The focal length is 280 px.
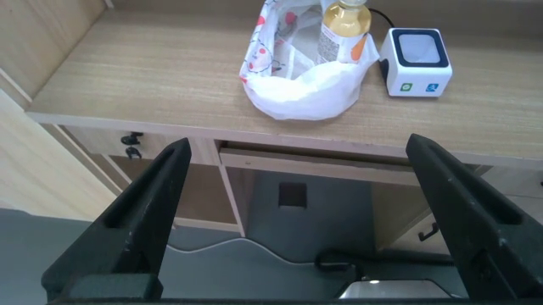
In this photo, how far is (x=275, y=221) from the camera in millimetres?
1111

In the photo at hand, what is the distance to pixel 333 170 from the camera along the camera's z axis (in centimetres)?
55.1

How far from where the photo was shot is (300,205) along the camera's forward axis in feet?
3.742

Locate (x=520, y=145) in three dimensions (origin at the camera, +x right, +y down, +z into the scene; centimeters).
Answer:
(40.1, -2.2, 44.9)

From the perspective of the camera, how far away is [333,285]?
3.249 feet

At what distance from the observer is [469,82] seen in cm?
52.6

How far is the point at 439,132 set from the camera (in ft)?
1.507

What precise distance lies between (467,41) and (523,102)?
0.181 m

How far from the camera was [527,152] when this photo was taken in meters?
0.441

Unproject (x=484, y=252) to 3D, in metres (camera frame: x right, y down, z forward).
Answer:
(0.062, 0.027, 0.081)

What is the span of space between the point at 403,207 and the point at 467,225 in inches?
32.18

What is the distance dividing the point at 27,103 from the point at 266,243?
0.824 meters

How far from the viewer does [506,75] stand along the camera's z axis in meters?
0.539

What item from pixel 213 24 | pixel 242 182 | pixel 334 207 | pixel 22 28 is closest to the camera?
pixel 22 28

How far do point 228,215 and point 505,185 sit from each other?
0.758 m

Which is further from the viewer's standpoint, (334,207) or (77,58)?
(334,207)

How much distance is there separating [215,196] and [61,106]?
59.4cm

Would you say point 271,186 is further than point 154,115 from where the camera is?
Yes

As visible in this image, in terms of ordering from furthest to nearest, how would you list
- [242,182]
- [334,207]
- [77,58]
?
[334,207] → [242,182] → [77,58]

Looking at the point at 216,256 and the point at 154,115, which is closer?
the point at 154,115

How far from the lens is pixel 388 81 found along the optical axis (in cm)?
49.3

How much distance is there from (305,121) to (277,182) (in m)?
0.755

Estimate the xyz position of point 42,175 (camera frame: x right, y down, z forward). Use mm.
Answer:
(-599, 45, 728)
